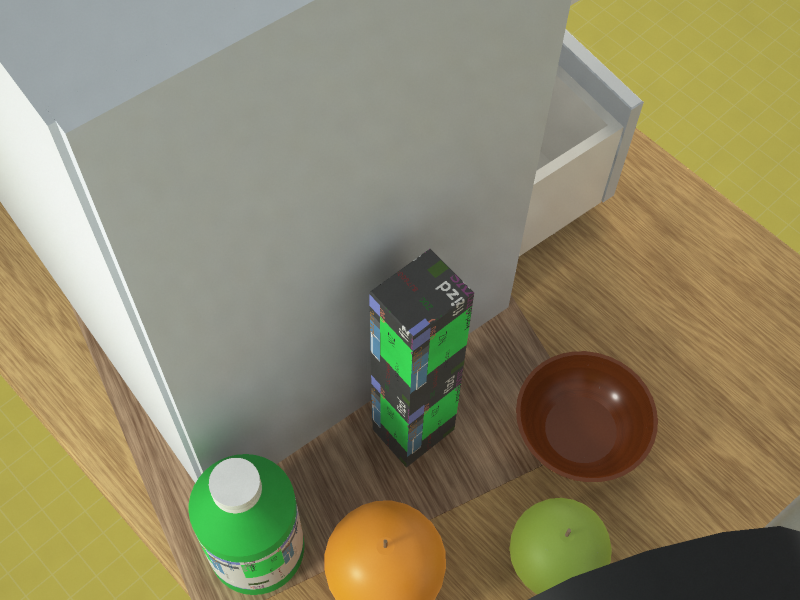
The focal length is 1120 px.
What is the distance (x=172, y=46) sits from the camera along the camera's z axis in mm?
436

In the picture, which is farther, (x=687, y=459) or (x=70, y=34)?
(x=687, y=459)

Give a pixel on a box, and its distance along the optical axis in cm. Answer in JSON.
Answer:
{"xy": [418, 354], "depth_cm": 65.0}

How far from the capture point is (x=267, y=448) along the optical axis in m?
0.773

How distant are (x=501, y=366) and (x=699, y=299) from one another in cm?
16.9

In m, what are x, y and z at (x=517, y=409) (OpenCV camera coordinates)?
(0.083, 0.078, 0.796)

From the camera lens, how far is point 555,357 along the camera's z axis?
81.6cm

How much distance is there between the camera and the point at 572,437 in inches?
32.09

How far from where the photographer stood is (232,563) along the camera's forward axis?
694 mm

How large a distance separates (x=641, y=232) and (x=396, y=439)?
0.279 meters

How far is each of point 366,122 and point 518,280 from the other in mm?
366

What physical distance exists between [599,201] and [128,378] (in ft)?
1.283

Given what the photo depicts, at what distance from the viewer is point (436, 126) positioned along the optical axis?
588 mm

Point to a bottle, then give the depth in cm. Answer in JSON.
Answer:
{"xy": [248, 523], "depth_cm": 67.1}

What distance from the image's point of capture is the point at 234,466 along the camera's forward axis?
66.4cm

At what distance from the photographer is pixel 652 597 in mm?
311

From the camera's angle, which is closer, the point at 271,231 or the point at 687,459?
the point at 271,231

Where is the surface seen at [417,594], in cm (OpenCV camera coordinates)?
(1.1, 18.5, 70.5)

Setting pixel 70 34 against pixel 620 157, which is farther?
pixel 620 157
